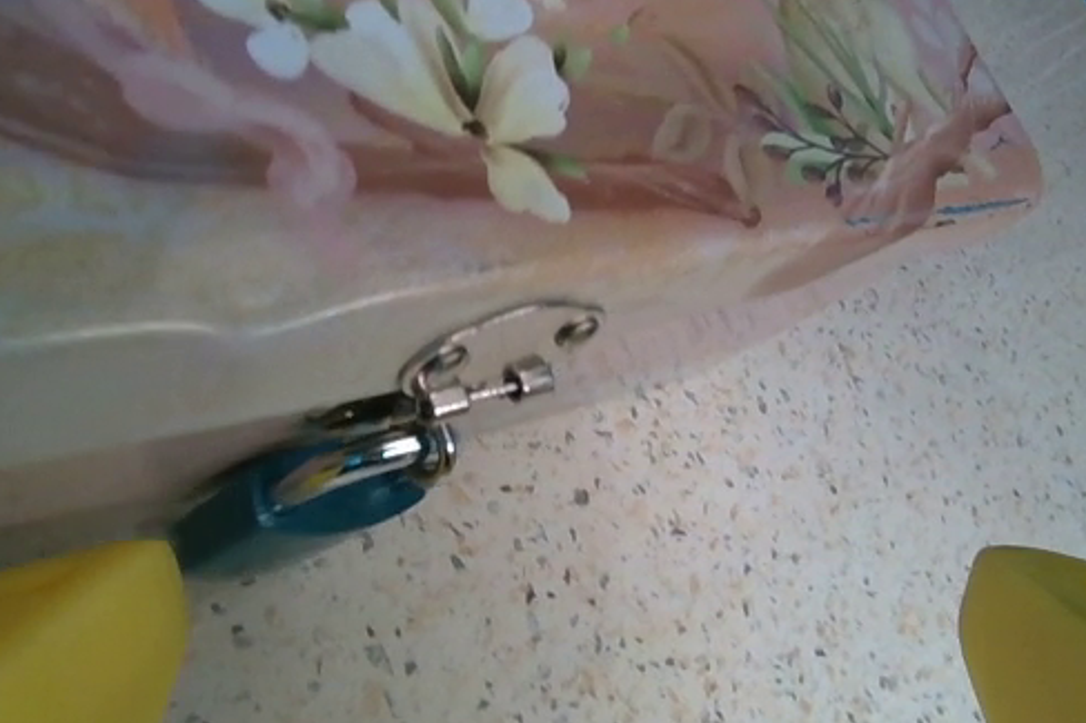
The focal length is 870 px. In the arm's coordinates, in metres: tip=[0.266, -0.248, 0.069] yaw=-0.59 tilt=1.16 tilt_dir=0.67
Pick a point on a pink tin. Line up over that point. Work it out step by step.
Pink tin: at (515, 7)
Where the gripper would land: (354, 664)
Gap right in the image ≈ -0.025 m, after correcting for the viewing angle (in raw pixels, the point is right of the landing spot)
Gap up in the image ≈ 0.051 m
Image right, in the arm's axes = (cos(yaw), sin(yaw)) = (cos(-0.59), sin(-0.59)) = (0.831, -0.556)
Image up, in the arm's axes = (-sin(yaw), cos(yaw)) = (0.556, 0.831)
Move = gap right * image right + gap up * image up = -0.025 * (0.831, -0.556) + 0.051 * (0.556, 0.831) = (0.008, 0.056) m
Goal = tip + move = (0.266, -0.248) + (0.008, 0.056) = (0.274, -0.192) m
Distance to move = sqrt(0.008^2 + 0.056^2) = 0.057 m
Lined up to begin with (within 0.02 m)? 0.057 >= 0.02, so no
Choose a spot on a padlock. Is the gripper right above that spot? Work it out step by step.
Padlock: at (326, 486)
Where the gripper would land: (354, 664)
Gap right in the image ≈ -0.025 m
Gap up in the image ≈ 0.010 m
Image right, in the arm's axes = (cos(yaw), sin(yaw)) = (cos(-0.59), sin(-0.59)) = (0.831, -0.556)
Image up, in the arm's axes = (-sin(yaw), cos(yaw)) = (0.556, 0.831)
Move = gap right * image right + gap up * image up = -0.025 * (0.831, -0.556) + 0.010 * (0.556, 0.831) = (-0.015, 0.022) m
Goal = tip + move = (0.266, -0.248) + (-0.015, 0.022) = (0.251, -0.226) m
Distance to move = sqrt((-0.015)^2 + 0.022^2) = 0.027 m
Lined up (within 0.02 m)? 0.027 >= 0.02, so no
